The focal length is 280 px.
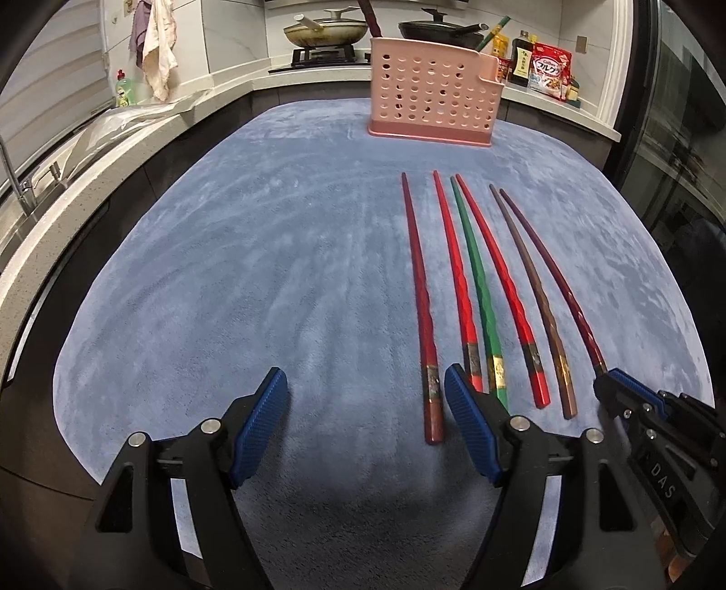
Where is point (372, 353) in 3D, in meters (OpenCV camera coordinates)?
(0.004, 0.031, 0.146)

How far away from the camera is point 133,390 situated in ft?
0.403

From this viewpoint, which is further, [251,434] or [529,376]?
[529,376]

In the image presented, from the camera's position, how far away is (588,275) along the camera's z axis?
0.189m

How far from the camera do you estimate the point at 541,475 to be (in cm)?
4.9

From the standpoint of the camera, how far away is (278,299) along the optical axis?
0.166 metres

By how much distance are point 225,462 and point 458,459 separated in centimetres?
10.3

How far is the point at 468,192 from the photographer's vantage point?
0.247m

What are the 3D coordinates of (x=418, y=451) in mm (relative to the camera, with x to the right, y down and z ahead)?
(25, 73, 114)

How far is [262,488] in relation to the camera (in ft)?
0.331

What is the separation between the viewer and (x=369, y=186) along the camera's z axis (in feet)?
0.813

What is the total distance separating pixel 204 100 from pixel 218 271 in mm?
542

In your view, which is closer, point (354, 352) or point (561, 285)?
point (354, 352)

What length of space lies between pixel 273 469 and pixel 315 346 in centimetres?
7.0

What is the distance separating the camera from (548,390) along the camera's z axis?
13.0 centimetres

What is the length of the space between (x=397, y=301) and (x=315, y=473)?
0.350 feet

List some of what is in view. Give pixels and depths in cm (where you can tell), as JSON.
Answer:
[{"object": "pink perforated utensil holder", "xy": [431, 95], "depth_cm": 28.8}, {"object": "dark glass panel", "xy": [671, 159]}, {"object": "stove", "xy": [324, 56], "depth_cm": 74.4}]

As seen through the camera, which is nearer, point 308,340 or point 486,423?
point 486,423
